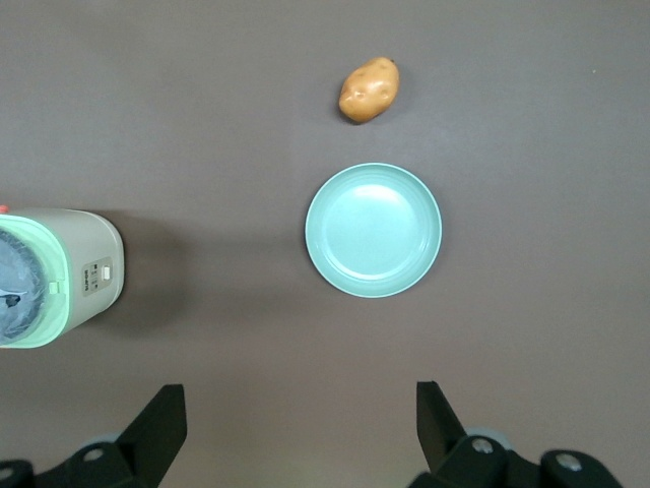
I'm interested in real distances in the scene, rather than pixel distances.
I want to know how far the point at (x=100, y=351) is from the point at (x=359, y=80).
586 mm
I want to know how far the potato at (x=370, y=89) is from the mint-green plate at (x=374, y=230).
198 mm
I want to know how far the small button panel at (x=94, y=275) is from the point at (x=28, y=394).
320 mm
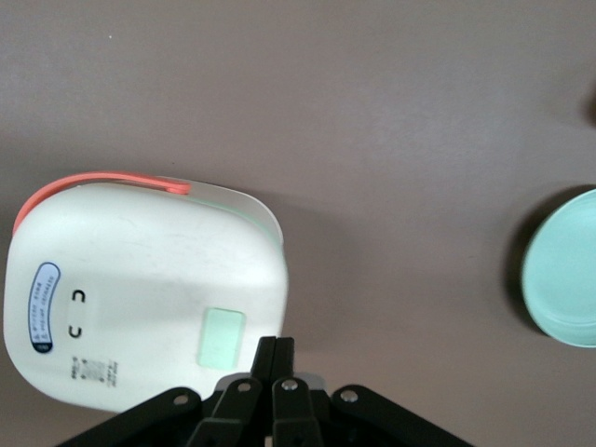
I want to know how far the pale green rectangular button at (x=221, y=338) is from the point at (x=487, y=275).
343 mm
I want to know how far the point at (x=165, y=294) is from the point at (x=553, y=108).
444 mm
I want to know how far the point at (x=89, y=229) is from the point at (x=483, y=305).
431 mm
